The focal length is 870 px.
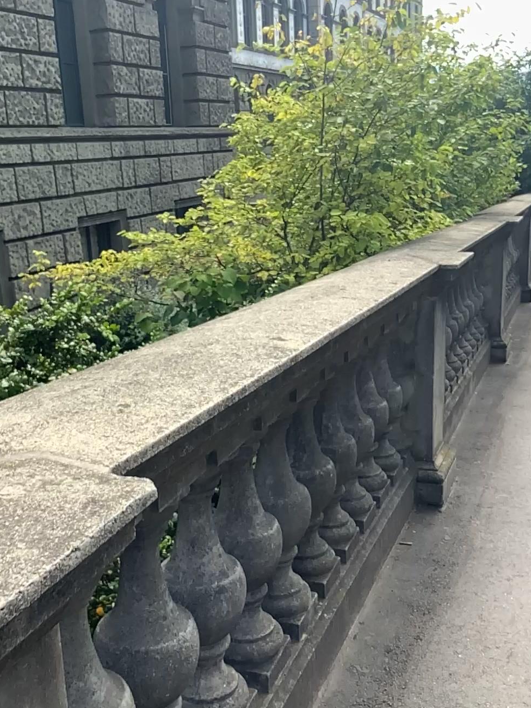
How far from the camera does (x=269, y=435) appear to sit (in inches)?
85.9

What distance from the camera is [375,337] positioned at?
3.15 metres

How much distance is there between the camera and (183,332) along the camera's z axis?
1.89 meters

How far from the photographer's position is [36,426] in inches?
45.5

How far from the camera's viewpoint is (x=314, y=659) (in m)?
2.32

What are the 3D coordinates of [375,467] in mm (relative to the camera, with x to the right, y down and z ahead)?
(410, 425, 3260)

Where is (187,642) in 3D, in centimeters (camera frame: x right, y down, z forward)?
(-14, 53, 158)

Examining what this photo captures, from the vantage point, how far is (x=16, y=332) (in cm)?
283

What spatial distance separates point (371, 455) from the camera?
10.6 ft

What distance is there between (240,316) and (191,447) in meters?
0.65

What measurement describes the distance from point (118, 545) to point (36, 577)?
0.63ft

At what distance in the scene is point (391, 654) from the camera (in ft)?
8.48

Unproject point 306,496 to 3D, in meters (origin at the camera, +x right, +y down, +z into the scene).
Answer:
(0.11, 0.40, 2.45)

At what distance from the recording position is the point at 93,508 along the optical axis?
36.2 inches
